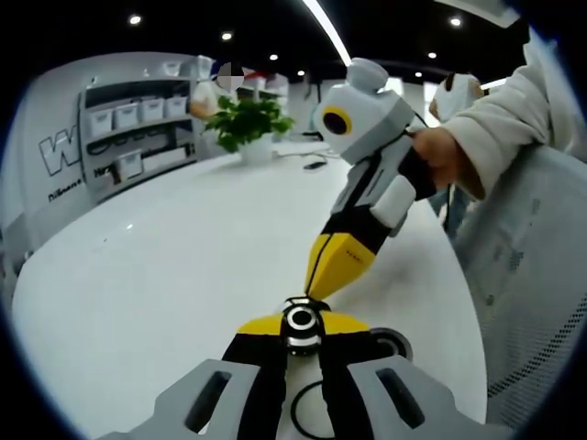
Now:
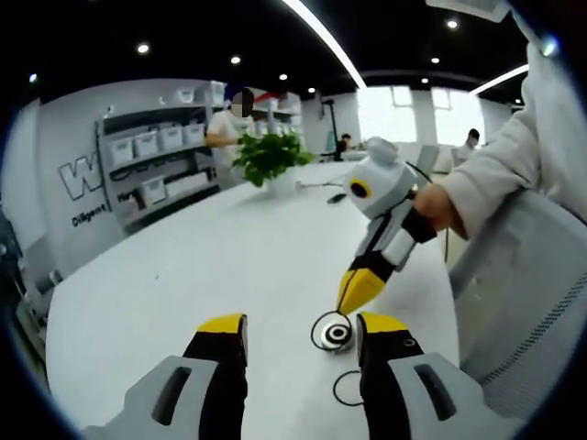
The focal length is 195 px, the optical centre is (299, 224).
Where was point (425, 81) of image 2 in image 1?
[418, 74]
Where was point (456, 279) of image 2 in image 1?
[461, 255]
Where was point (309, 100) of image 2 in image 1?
[297, 83]
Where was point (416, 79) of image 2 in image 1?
[410, 72]
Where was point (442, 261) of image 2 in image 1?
[444, 233]
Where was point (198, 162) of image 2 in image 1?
[178, 138]
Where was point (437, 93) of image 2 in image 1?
[429, 88]
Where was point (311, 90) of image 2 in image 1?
[300, 73]
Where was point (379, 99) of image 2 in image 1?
hidden
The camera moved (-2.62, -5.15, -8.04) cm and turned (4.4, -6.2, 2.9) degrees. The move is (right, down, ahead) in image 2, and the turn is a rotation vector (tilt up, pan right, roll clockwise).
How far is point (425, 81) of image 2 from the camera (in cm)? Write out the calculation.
Match in image 1: (418, 74)
Lens distortion: too large to triangulate
Estimated depth: about 319.7 cm
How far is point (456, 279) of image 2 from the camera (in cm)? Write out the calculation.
Match in image 1: (461, 255)
Lens distortion: too large to triangulate
Estimated depth: about 25.3 cm
